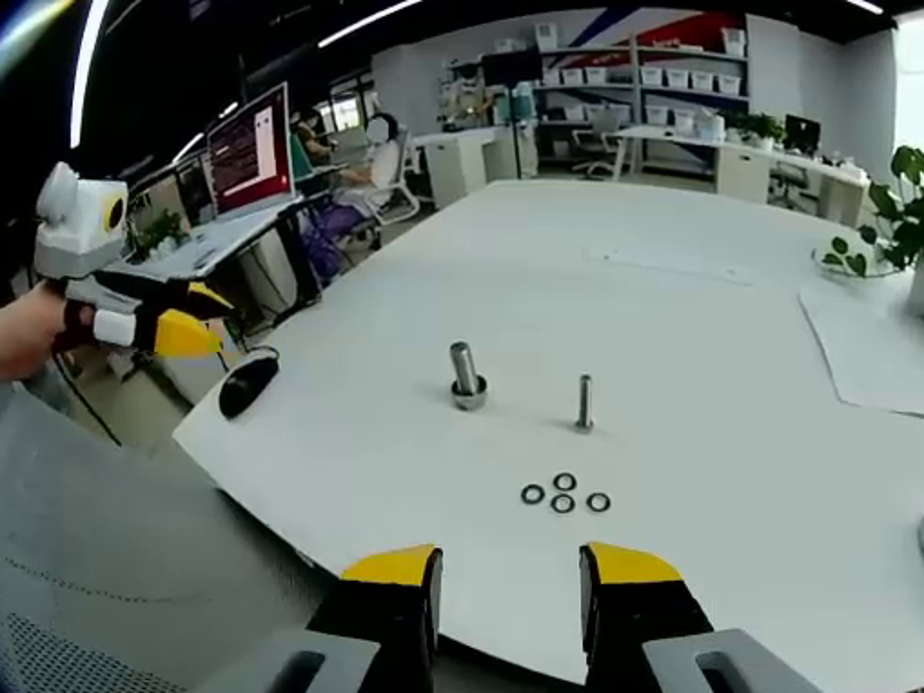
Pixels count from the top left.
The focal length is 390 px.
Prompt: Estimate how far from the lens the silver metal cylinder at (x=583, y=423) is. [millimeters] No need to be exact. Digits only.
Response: 337

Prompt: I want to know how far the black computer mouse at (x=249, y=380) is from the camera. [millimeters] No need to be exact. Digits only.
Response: 458

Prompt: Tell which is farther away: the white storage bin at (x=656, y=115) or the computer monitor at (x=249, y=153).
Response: white storage bin

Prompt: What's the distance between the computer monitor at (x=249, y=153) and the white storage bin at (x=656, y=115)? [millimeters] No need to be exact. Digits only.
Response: 5310

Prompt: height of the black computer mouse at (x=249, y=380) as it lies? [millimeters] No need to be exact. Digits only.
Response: 24

